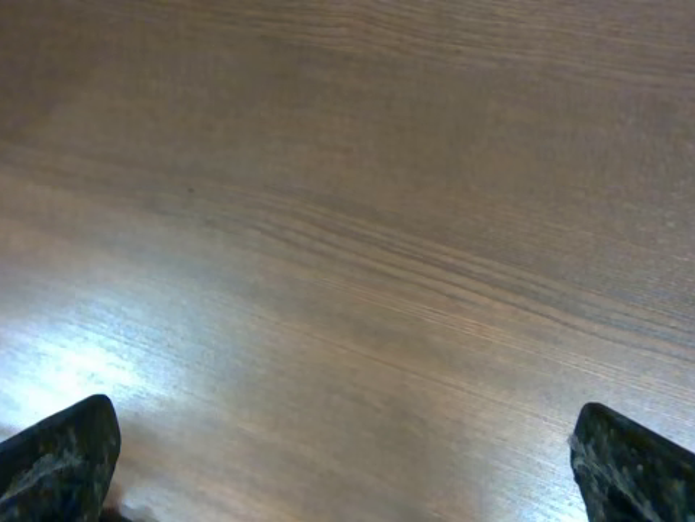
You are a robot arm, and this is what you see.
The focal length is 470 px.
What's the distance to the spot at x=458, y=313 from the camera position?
14.3 inches
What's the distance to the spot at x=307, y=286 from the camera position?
15.7 inches
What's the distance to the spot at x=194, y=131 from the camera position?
16.6 inches
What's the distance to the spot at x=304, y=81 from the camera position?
15.3 inches
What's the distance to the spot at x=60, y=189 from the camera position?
18.5 inches
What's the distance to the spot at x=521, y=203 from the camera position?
13.6 inches
